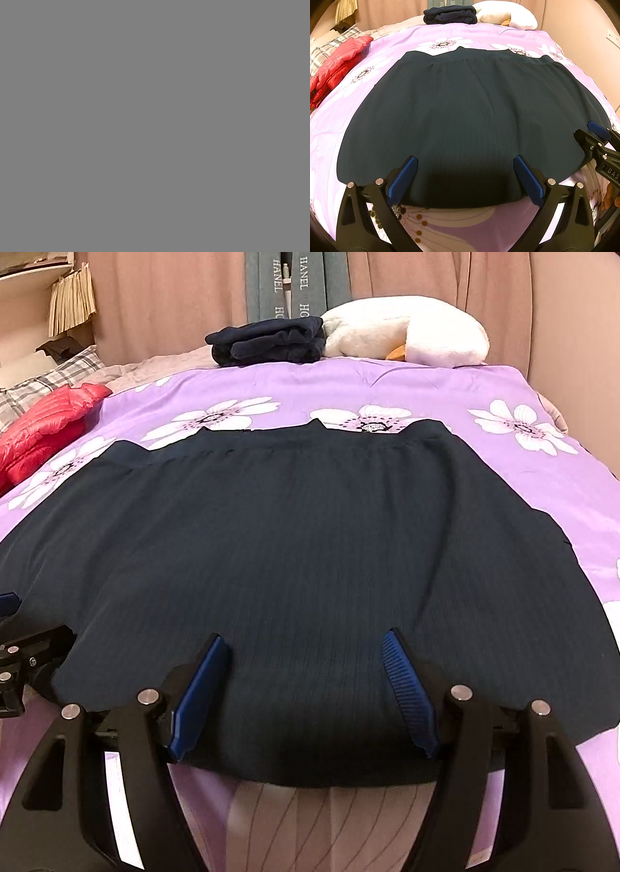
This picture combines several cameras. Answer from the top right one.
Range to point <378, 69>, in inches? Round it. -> About 11 in from the camera.
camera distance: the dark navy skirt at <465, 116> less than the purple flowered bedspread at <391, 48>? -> yep
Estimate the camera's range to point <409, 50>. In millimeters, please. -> It's about 372 mm away.
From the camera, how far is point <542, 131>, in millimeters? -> 121 mm from the camera.
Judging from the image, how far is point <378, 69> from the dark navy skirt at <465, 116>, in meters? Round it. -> Estimated: 0.37 m.
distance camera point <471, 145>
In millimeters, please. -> Point <471, 145> sits about 114 mm away.
